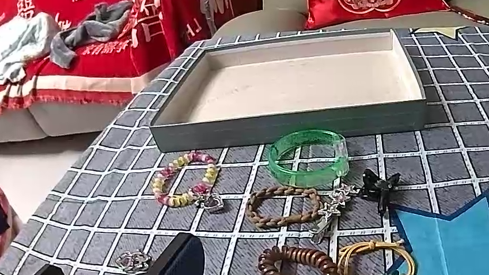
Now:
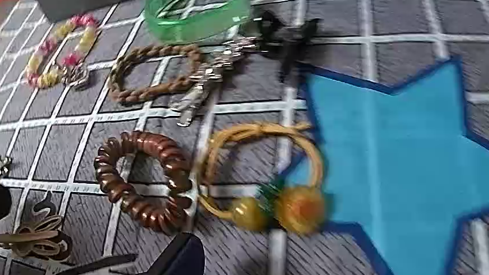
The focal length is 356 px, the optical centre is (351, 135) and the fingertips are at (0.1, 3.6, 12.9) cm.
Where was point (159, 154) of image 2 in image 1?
[313, 261]
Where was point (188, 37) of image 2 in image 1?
[306, 183]
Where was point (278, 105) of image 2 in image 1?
[380, 230]
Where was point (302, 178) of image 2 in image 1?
[405, 271]
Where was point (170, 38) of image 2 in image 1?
[288, 182]
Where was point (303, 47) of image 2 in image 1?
[390, 193]
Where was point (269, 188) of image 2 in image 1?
out of view
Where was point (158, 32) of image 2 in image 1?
[281, 178]
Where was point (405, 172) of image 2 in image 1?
[463, 264]
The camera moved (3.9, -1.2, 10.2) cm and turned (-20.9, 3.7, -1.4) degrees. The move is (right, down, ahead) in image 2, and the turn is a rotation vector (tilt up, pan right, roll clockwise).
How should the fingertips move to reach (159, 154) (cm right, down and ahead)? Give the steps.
Match in image 1: (313, 261)
Lens distortion: too large to triangulate
Depth: about 13.5 cm
Right of the camera: about -8.2 cm
Down from the camera: about 0.8 cm
From the fingertips = (right, down, depth) - fingertips = (-8.2, 0.8, 13.5) - (0.1, 3.6, 12.9) = (-8.3, -2.8, 0.6) cm
Between the fingers? no
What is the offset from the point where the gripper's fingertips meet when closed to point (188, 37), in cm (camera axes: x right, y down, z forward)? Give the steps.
Match in image 1: (306, 183)
Lens distortion: too large to triangulate
Depth: about 17.8 cm
Right of the camera: about -9.1 cm
Down from the camera: about -5.5 cm
From the fingertips = (right, down, depth) - fingertips = (-9.1, -5.5, 17.8) - (0.1, 3.6, 12.9) = (-9.2, -9.1, 4.9) cm
Between the fingers? no
